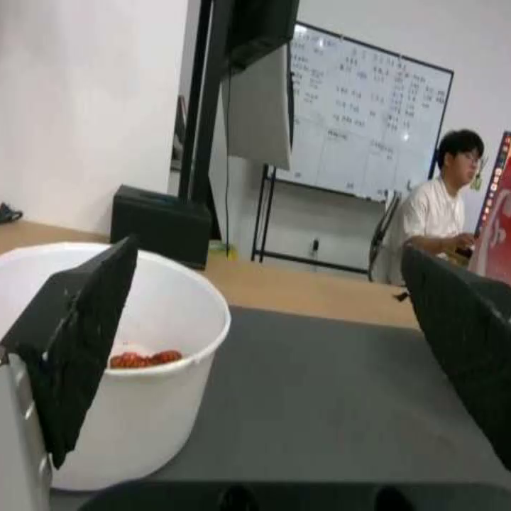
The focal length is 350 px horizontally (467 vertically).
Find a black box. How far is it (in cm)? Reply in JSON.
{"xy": [172, 228], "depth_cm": 72.2}
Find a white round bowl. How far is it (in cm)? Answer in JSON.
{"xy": [141, 416], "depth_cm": 27.2}
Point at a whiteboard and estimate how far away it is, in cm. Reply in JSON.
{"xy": [370, 103], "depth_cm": 300.1}
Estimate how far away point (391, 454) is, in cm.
38.7
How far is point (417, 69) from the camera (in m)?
3.00
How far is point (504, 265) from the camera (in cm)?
49.2
